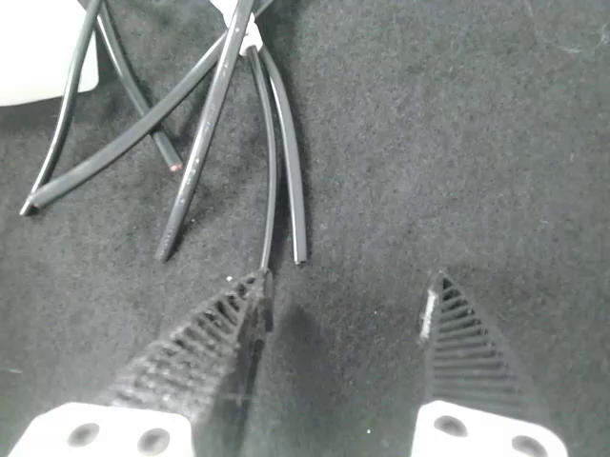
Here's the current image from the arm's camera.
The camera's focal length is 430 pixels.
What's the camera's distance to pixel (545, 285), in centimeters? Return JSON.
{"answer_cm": 12.7}
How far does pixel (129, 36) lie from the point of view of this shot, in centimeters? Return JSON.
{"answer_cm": 15.3}
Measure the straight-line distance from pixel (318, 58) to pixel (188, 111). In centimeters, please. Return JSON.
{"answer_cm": 4.7}
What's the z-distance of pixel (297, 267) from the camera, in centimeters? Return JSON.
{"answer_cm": 13.7}
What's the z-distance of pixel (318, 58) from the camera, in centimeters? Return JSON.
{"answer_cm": 14.4}
